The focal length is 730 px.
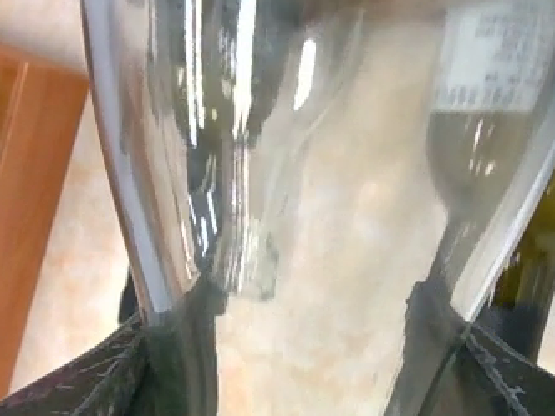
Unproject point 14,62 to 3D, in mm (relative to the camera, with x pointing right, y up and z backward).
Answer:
(-153, 85, -433)

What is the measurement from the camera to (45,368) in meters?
0.485

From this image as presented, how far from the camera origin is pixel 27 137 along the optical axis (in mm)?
445

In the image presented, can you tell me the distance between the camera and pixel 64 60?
48.4 centimetres

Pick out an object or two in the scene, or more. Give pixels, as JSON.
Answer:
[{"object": "wine bottle", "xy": [482, 141]}]

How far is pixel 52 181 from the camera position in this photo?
472mm

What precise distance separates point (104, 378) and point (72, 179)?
396 millimetres

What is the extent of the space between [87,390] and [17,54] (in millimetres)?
391

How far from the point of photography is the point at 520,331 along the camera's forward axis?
230mm

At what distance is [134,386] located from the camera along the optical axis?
97mm

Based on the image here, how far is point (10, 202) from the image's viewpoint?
0.451 m

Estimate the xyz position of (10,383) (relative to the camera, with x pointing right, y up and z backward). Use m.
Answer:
(-0.179, -0.119, -0.502)

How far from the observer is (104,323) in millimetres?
457
